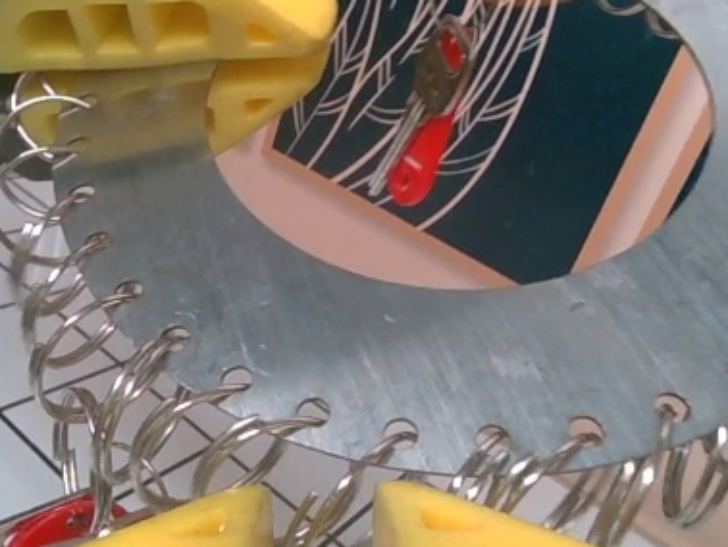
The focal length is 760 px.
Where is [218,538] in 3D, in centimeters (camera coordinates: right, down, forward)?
(-1.4, 2.6, 7.6)

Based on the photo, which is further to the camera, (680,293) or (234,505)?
(680,293)

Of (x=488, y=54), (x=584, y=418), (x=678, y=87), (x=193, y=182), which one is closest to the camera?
(x=584, y=418)

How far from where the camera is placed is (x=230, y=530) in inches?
3.04

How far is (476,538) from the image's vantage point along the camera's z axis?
0.250 ft

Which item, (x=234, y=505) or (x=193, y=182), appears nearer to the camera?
(x=234, y=505)

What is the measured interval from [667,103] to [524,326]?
0.491 meters

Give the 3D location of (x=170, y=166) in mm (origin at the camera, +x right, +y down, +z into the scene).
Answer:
(-33, -18, 128)

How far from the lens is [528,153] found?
60.6 cm

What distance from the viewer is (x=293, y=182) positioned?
732 millimetres

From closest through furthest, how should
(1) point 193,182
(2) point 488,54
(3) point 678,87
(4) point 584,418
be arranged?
(4) point 584,418, (1) point 193,182, (3) point 678,87, (2) point 488,54

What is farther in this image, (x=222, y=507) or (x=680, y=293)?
(x=680, y=293)

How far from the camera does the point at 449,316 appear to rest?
11.3 cm

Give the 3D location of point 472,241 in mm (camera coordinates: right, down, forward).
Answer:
(90, -27, 644)

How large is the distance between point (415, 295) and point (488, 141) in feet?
1.726

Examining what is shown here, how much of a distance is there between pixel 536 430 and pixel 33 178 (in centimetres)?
10.7

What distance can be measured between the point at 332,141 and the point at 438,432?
614 mm

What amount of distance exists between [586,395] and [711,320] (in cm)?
2.2

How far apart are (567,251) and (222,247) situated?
517mm

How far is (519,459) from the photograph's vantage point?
0.332ft

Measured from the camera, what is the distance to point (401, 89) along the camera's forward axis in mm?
653

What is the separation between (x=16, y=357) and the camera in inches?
20.22

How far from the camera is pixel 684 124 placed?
1.783 feet
